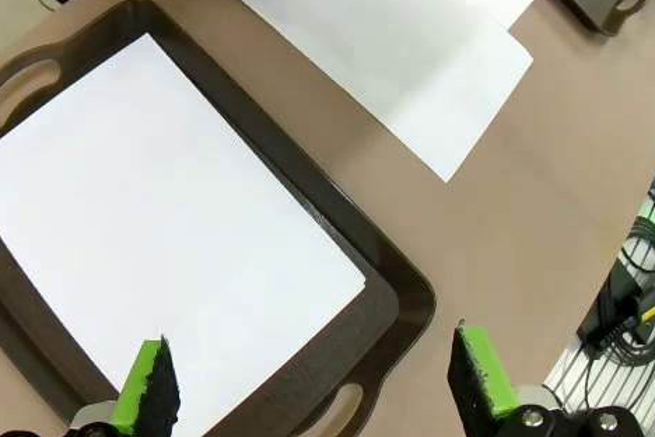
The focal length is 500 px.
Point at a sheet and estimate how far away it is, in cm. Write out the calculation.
Pixel: (126, 198)
Endpoints: (63, 321), (252, 153)
Size in pixels = √((252 − 63)² + (321 − 153)²) = 253 px
True size ≈ 21.3 cm
Depth = focal length × true size / size in pixels = 500 × 21.3 / 253 = 42.1 cm
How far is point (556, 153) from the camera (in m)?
0.517
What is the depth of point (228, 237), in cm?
41.3
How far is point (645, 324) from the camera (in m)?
0.646
